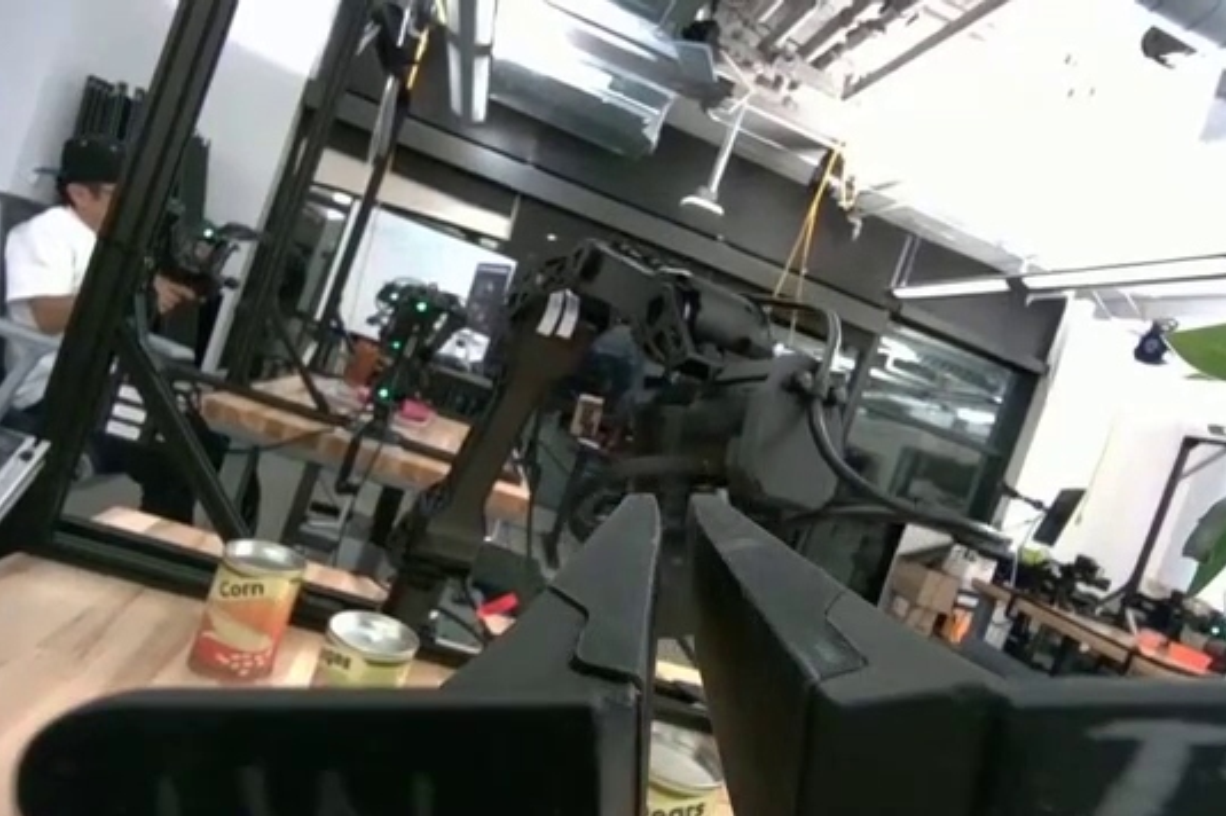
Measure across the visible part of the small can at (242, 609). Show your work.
Physical size ≈ 6.6 cm
Endpoints: (207, 598), (287, 624)
Apparent size = √((287 - 207)² + (624 - 598)²) = 84 px
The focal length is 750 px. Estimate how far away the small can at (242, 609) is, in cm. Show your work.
Depth = focal length × physical size / apparent size = 750 × 6.6 / 84 = 58.9 cm
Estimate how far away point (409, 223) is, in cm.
503.8
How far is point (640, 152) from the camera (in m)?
4.868
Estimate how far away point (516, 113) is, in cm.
499.1
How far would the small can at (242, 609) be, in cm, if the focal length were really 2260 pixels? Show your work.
Depth = focal length × physical size / apparent size = 2260 × 6.6 / 84 = 177.6 cm
